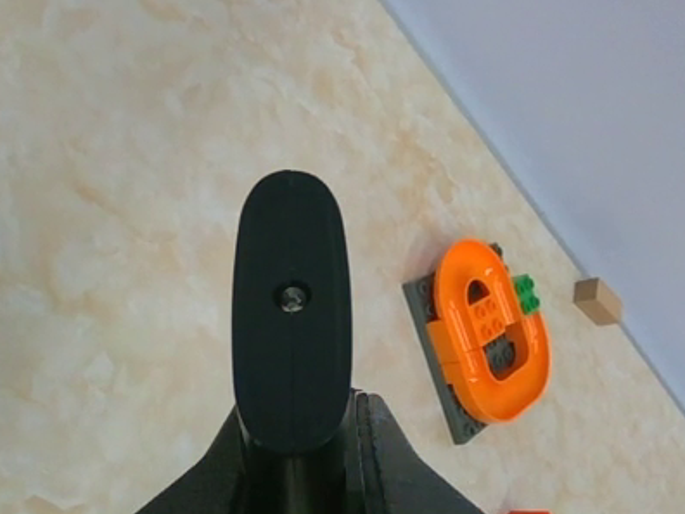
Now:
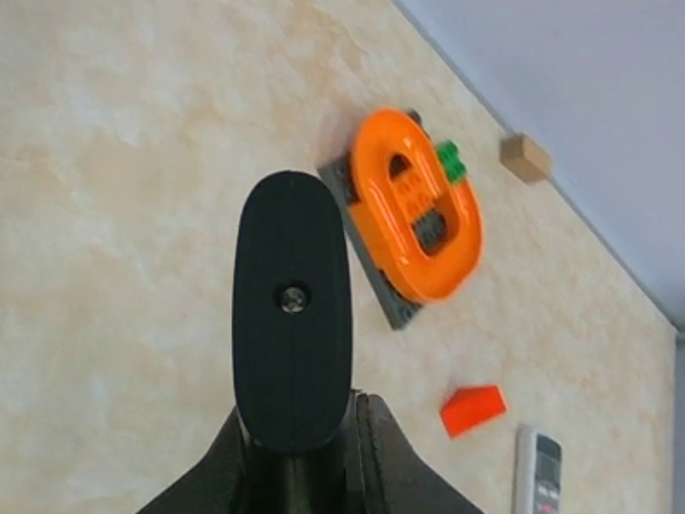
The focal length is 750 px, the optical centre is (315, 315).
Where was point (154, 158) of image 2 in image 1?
hidden
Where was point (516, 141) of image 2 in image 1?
[590, 283]
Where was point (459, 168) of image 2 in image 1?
[533, 301]
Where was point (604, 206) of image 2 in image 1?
[672, 357]
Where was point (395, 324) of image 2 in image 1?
[457, 438]
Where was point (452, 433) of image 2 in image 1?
out of view
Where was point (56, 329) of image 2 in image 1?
[157, 392]
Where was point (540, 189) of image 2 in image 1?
[610, 332]
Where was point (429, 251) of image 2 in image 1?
[498, 374]
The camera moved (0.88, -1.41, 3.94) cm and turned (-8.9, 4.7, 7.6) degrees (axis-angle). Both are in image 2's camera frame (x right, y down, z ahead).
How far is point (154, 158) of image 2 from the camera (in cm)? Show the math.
Match in image 1: hidden, so can't triangulate
Estimated depth ≈ 41.2 cm
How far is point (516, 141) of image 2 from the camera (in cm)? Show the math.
Match in image 1: (590, 283)
Lens distortion: small
With the camera's turn undone = (590, 283) rotated by (8.9, -4.7, -7.6) degrees = (513, 135)
Shift in y = 135 - 141 = -6 px, too small to triangulate
Estimated depth ≈ 69.2 cm
